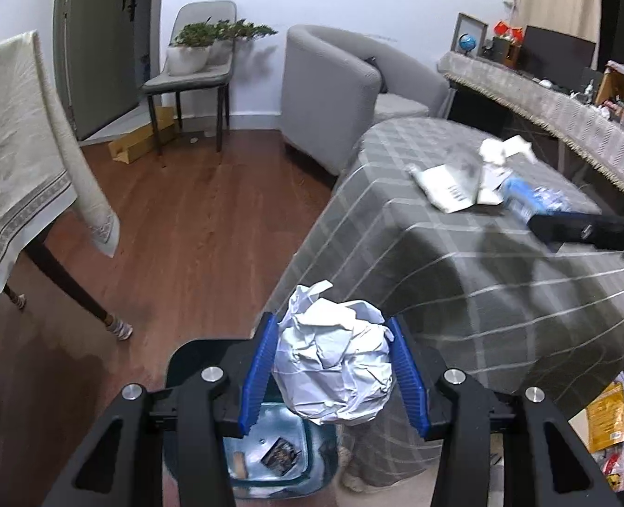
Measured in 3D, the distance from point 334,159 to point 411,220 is 91 centimeters.
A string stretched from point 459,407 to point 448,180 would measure 25 centimeters.
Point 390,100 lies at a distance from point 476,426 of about 138 centimeters.
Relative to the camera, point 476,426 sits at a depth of 5 centimeters.
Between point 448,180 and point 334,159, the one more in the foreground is point 448,180.
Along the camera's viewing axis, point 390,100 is 116 centimeters out.
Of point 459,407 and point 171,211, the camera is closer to point 459,407.
